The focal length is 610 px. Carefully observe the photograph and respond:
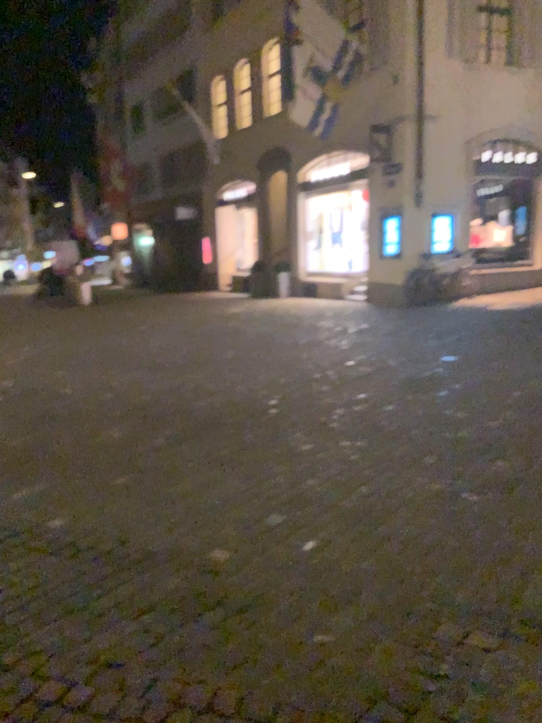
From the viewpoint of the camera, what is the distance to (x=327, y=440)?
4543 millimetres

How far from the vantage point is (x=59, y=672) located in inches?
88.0

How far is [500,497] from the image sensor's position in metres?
3.52

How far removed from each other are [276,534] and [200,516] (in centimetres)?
49

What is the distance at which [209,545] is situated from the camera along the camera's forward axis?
10.2 ft

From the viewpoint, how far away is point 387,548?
9.85 ft

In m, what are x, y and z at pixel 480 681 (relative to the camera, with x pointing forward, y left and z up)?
(2.10, -0.72, -1.12)

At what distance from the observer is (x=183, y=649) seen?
2.32 m

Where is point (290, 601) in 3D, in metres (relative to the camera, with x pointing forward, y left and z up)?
(2.59, -0.09, -1.05)

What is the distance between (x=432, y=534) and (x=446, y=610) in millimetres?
647

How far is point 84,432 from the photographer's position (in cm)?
498

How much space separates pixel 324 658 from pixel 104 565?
4.07 feet

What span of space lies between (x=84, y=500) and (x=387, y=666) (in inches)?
86.4

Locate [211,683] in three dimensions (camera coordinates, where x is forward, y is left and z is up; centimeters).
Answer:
(213, 20, -115)

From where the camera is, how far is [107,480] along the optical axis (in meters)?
4.00

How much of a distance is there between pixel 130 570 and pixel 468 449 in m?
2.51

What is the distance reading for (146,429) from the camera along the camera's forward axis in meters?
4.98
